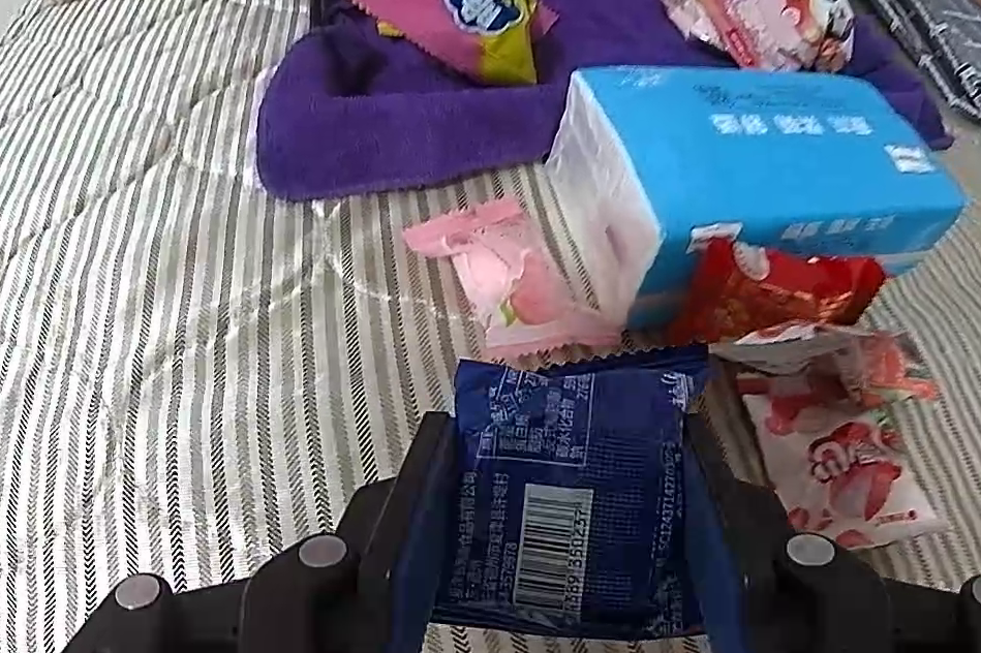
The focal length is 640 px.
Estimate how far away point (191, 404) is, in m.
0.18
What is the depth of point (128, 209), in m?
0.22
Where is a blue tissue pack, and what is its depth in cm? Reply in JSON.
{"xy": [766, 173], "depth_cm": 20.6}
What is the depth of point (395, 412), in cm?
19.1
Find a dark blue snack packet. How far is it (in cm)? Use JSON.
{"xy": [575, 524], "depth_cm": 10.2}
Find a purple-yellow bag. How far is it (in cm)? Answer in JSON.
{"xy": [471, 7], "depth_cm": 24.9}
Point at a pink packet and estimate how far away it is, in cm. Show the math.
Pixel: (518, 276)
Edges: (472, 315), (550, 255)
Size in pixels = √((550 − 472)² + (315 − 255)²) = 98 px
Real size ≈ 3.1 cm
Distance = focal length × real size / size in pixels = 640 × 3.1 / 98 = 20.2 cm
